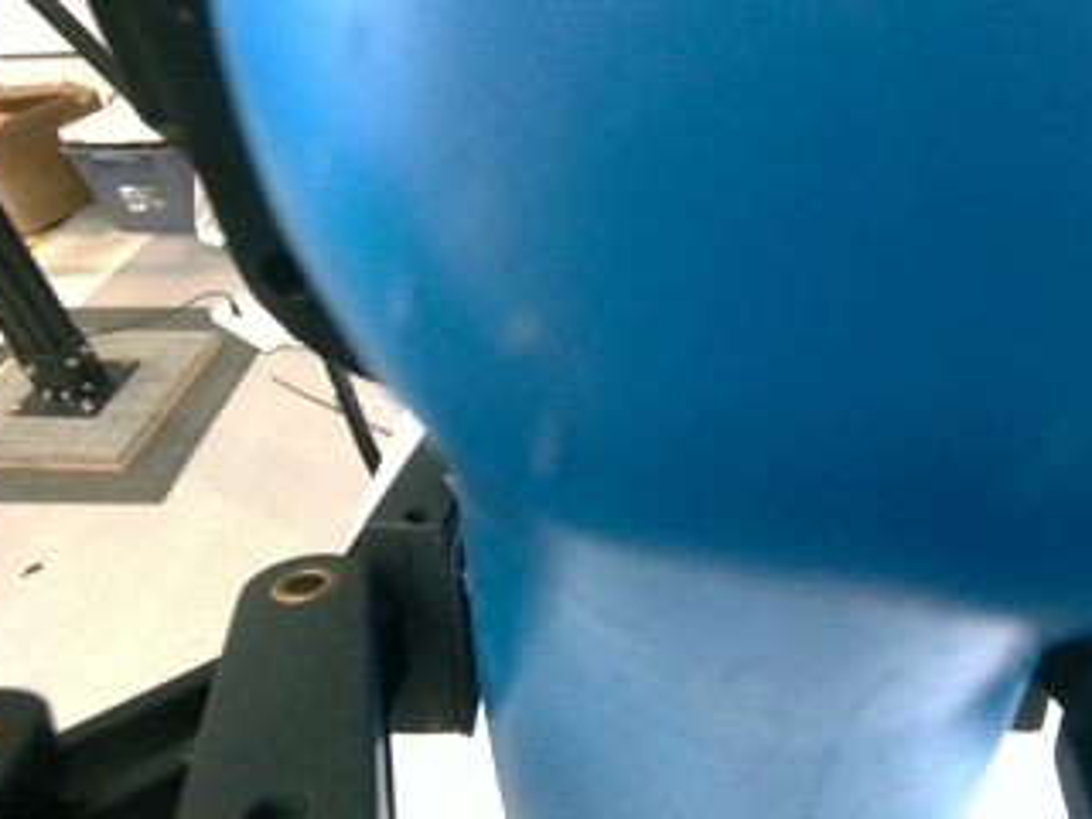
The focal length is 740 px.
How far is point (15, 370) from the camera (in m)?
1.609
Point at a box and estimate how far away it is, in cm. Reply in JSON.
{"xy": [32, 179], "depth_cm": 207.9}
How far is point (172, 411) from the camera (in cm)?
149.9
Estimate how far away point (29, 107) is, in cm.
205.3
